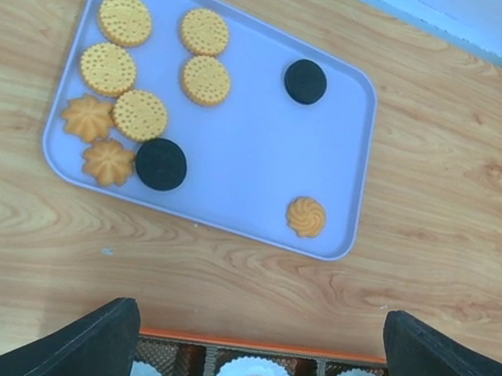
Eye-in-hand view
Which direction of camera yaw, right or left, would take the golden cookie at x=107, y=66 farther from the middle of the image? right
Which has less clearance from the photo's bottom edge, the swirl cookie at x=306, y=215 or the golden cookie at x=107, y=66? the swirl cookie
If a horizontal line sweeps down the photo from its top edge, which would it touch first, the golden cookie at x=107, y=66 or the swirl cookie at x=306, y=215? the golden cookie
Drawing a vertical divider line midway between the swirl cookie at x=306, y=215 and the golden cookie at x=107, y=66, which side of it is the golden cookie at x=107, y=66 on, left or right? left
